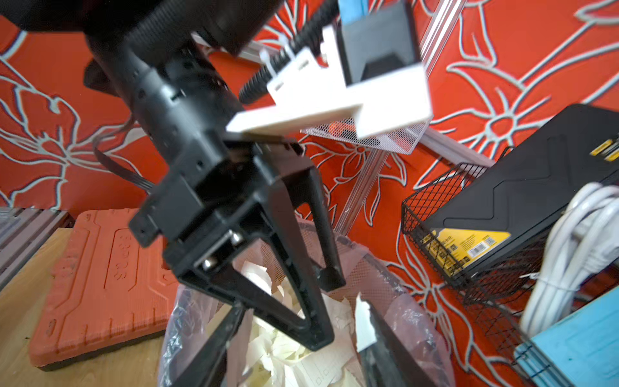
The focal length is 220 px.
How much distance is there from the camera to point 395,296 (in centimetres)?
24.6

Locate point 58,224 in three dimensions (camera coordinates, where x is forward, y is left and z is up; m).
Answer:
(0.474, 0.535, -0.073)

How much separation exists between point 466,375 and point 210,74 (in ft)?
1.818

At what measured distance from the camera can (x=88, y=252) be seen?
38.4cm

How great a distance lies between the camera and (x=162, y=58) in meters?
0.109

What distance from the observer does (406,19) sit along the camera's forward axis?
0.081 m

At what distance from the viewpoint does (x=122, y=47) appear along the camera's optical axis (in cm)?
11.7

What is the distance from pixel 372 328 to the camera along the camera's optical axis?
0.259 feet

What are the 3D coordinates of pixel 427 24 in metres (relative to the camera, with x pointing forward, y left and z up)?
(0.480, -0.278, 0.340)

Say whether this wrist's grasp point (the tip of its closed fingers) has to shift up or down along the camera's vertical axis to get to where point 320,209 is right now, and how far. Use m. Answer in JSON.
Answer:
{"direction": "up", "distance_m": 0.038}

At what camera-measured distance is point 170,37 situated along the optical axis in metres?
0.104

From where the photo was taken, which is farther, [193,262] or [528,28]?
[528,28]

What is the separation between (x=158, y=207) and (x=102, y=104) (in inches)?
18.89

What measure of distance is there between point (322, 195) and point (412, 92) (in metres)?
0.082

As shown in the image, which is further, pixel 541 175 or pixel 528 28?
pixel 528 28

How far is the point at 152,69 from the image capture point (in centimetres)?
11.4

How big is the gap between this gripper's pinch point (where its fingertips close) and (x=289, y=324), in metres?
0.020

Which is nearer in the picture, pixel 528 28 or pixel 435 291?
pixel 528 28

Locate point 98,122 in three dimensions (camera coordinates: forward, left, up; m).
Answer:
(0.424, 0.402, 0.121)

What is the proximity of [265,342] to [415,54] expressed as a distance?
243mm

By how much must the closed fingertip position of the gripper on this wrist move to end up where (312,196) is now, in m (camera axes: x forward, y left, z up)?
(0.054, -0.006, 0.046)

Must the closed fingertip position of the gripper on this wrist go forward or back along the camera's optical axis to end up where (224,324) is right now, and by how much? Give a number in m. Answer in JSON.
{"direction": "back", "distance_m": 0.017}

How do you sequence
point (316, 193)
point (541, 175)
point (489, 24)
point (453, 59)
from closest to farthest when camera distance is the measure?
point (316, 193) → point (541, 175) → point (489, 24) → point (453, 59)

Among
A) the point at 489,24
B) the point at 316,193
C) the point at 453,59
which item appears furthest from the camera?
the point at 453,59

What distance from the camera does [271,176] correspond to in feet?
0.330

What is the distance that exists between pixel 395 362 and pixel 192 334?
0.149m

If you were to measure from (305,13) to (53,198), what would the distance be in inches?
25.71
